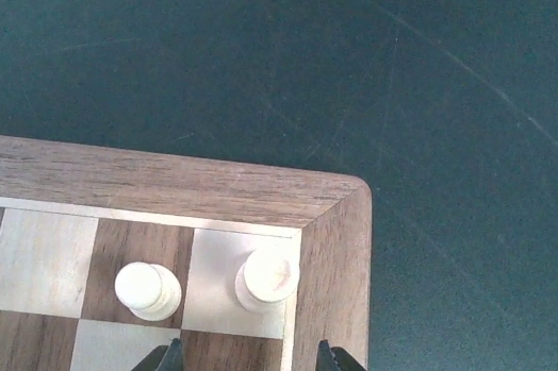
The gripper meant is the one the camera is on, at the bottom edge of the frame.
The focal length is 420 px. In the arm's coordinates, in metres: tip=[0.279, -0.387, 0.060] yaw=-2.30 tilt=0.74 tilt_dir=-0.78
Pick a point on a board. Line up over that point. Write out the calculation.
Board: at (26, 226)
Where the gripper would land: (248, 364)
Gap right in the image: about -0.069 m
Gap up in the image: about 0.039 m
Image right, in the arm's axes = (cos(yaw), sin(yaw)) = (cos(-2.30), sin(-2.30)) = (-0.666, -0.746)
Image up, in the arm's axes = (-sin(yaw), cos(yaw)) = (0.746, -0.666)
Move = gap right * image right + gap up * image up = -0.069 * (-0.666, -0.746) + 0.039 * (0.746, -0.666) = (0.075, 0.026) m
Goal = tip + move = (0.279, -0.387) + (0.075, 0.026) = (0.354, -0.361) m
Distance to move = sqrt(0.075^2 + 0.026^2) = 0.079 m
Lined up already (within 0.02 m)? 0.079 >= 0.02, so no
